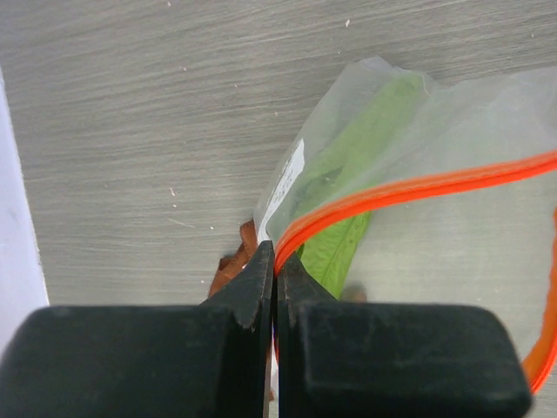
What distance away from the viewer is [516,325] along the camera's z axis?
344 mm

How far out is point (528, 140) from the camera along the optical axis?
31.4 centimetres

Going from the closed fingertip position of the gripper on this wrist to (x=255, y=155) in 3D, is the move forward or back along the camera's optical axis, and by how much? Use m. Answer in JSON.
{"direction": "forward", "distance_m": 0.237}

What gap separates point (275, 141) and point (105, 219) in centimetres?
26.0

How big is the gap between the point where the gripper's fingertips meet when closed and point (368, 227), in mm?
239

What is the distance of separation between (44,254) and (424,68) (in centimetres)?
55.8

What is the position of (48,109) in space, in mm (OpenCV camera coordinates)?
(-310, -136, 454)

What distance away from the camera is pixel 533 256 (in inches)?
12.92

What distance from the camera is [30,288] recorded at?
0.526 m

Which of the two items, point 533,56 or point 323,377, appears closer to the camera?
point 323,377

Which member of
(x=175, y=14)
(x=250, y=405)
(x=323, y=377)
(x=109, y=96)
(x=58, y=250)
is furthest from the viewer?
(x=58, y=250)

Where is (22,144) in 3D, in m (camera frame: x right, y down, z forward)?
(-0.363, -0.094, 0.477)

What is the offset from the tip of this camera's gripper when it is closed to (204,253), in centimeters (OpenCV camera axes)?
(-9.1, 3.7, 27.8)

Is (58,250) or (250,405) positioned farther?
(58,250)

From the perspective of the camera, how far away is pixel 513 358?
1.28 inches

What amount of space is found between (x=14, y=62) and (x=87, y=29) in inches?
5.08

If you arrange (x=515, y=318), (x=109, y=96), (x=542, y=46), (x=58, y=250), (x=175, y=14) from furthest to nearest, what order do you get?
1. (x=58, y=250)
2. (x=109, y=96)
3. (x=175, y=14)
4. (x=515, y=318)
5. (x=542, y=46)

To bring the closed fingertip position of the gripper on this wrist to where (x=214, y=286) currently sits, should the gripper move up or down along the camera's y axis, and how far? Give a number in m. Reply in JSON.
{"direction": "down", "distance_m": 0.076}

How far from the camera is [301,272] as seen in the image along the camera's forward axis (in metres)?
0.109

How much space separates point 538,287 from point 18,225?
2.204 feet

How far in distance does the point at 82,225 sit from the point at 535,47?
21.89 inches

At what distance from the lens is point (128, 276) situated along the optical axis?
46.7cm

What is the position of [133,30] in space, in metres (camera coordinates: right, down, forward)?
(-0.171, -0.213, 0.399)

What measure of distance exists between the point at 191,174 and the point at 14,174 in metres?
0.291

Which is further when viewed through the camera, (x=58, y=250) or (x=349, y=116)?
(x=58, y=250)

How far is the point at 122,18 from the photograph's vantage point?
0.400 meters

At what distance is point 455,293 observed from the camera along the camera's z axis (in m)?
0.354
